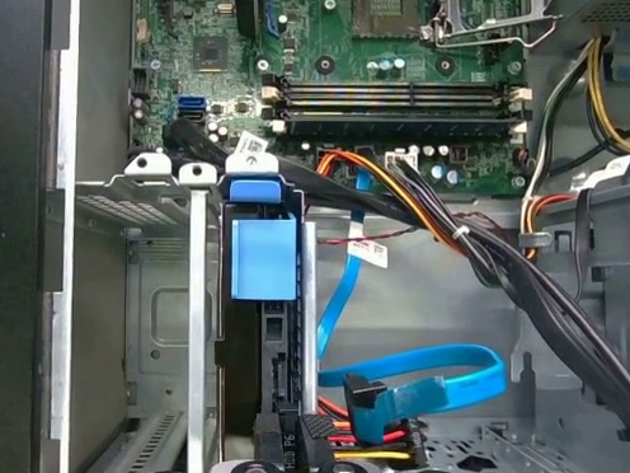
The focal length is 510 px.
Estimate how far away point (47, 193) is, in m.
0.153
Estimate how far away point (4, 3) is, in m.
0.152
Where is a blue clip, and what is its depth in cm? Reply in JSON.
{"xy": [376, 406], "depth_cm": 17.5}
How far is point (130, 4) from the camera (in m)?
0.309
